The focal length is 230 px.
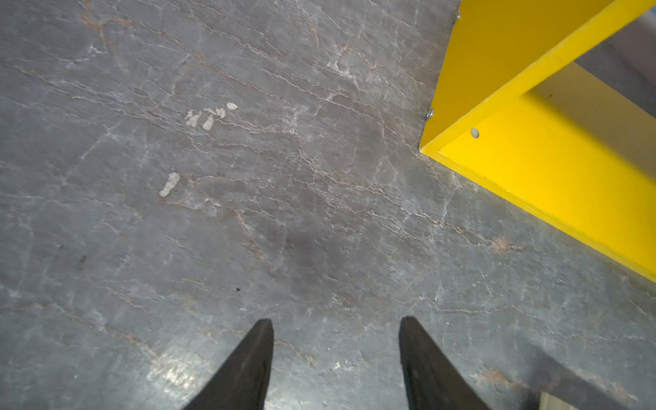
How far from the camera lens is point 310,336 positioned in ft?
0.515

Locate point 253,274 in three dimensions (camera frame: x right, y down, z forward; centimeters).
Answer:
(-5.4, 4.6, 15.6)

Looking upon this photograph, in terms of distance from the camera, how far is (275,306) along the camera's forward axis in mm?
156

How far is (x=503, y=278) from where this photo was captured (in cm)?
20.4

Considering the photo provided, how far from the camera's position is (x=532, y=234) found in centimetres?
22.3

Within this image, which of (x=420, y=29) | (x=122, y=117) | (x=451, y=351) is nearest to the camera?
(x=122, y=117)

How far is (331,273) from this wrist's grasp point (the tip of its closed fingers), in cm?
7.5

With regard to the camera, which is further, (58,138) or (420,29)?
(420,29)

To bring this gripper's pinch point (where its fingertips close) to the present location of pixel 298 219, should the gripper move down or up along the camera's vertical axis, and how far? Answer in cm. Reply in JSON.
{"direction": "up", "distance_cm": 3.9}

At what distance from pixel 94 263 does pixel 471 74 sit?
28.0cm

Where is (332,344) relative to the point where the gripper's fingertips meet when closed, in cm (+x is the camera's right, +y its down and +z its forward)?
(0.1, 4.1, 6.5)

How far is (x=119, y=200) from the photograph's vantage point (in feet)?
0.481

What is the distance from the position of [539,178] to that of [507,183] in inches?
1.63

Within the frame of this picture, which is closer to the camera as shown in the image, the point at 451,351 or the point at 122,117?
the point at 122,117

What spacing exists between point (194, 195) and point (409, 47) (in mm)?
236

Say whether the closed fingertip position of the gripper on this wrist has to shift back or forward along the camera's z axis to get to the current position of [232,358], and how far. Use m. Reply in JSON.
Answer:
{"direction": "back", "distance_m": 0.023}

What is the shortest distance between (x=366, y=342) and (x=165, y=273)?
0.141m

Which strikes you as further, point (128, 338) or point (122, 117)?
point (122, 117)

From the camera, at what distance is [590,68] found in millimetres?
309

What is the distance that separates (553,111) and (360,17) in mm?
228

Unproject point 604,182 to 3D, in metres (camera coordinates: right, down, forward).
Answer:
(0.291, -0.020, 0.246)

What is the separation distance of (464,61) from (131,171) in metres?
0.265

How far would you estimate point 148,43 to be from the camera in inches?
6.75

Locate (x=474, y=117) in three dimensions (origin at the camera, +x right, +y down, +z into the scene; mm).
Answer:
(98, -55, 159)

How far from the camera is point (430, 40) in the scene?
9.58 inches

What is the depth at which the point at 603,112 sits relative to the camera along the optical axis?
10.75 inches

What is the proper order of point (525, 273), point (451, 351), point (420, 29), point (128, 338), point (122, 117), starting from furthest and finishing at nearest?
point (420, 29) → point (525, 273) → point (451, 351) → point (122, 117) → point (128, 338)
